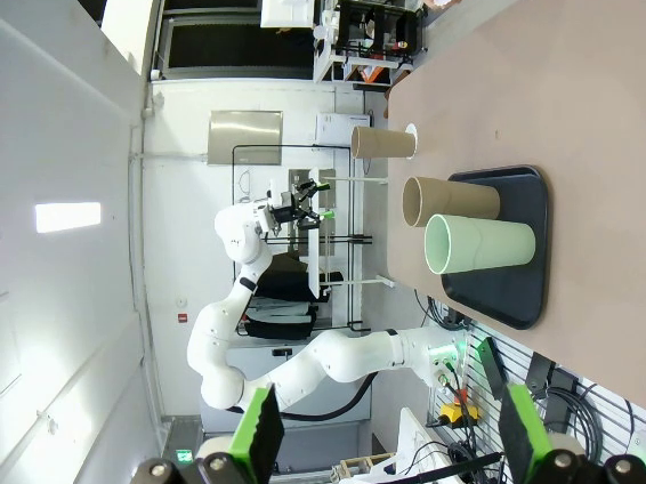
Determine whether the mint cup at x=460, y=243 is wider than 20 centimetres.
no
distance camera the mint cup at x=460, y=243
Depth: 55.0 centimetres.
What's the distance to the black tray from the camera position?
About 67.9 centimetres.
